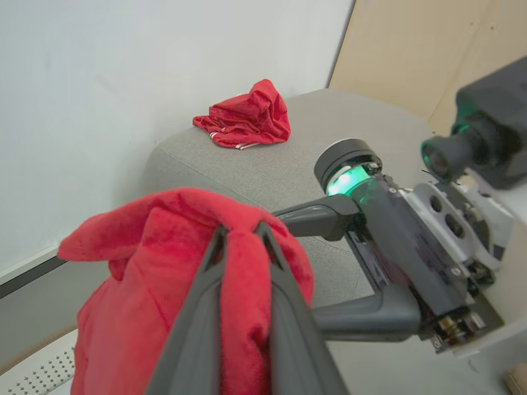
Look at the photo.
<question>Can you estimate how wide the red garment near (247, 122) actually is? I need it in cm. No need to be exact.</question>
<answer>11 cm</answer>
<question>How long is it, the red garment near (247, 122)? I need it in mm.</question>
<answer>177 mm</answer>
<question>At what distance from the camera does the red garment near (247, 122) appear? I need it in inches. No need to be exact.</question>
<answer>23 in</answer>
